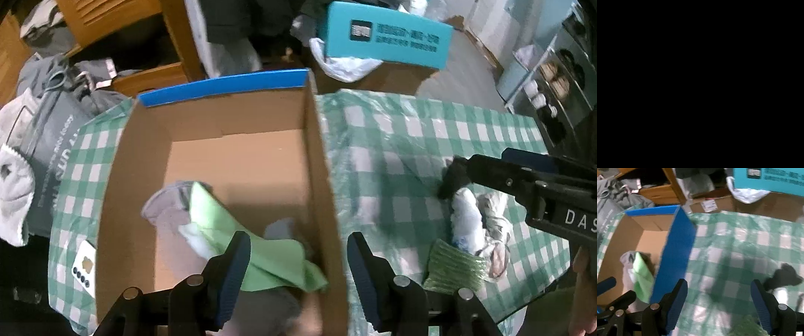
deeper object, pixel (791,319) vs the light green cloth at (641,275)	the light green cloth at (641,275)
distance from the black sock at (784,277) to the green-checked tablecloth at (765,248)	8.8 centimetres
pixel (686,251) distance from the light green cloth at (641,275)	13.2 centimetres
the green-checked tablecloth at (765,248) vs pixel (750,192) farther	pixel (750,192)
depth reading for the black sock at (784,277)	21.2 centimetres
pixel (796,267) depth value	23.6 centimetres
